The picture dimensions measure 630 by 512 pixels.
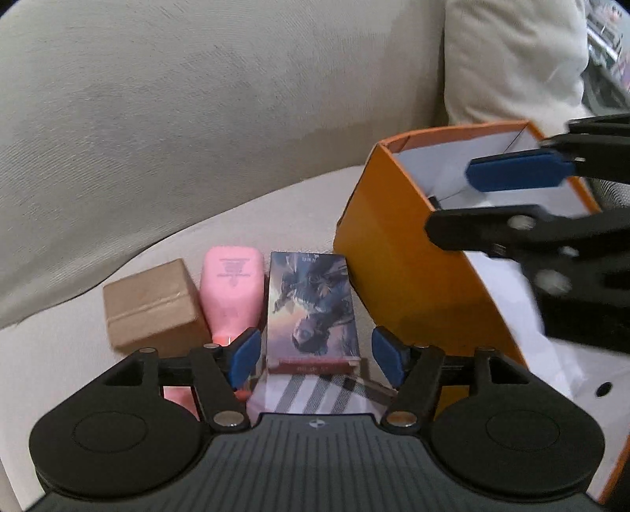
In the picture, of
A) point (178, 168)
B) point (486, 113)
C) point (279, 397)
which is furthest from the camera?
point (486, 113)

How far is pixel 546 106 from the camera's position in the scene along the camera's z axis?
0.256 metres

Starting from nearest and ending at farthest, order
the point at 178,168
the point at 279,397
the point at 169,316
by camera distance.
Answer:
the point at 169,316 < the point at 279,397 < the point at 178,168

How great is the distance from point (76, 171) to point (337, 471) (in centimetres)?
24.4

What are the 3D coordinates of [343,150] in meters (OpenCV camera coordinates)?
(0.027, -0.119, 0.297)

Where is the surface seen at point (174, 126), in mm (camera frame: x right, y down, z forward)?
(-110, -105, 190)

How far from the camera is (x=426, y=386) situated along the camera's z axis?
2.90 inches

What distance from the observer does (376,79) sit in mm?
257

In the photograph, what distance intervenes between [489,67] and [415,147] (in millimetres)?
188

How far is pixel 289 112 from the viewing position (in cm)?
23.6

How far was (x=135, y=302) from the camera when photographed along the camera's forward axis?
0.465ft

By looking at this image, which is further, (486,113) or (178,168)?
(486,113)

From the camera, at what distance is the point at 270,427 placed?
0.191 feet

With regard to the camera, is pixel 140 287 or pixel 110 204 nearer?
pixel 140 287

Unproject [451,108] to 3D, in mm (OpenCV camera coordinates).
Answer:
(150, -175, 276)

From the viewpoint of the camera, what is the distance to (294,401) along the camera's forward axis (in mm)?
177

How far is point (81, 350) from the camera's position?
0.175 meters

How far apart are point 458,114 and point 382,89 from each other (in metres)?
0.090

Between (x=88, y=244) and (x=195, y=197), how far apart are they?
108mm

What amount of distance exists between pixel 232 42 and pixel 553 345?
40.1 centimetres

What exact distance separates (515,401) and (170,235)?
0.272m

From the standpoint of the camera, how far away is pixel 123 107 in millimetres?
157

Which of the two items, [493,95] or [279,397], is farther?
[493,95]
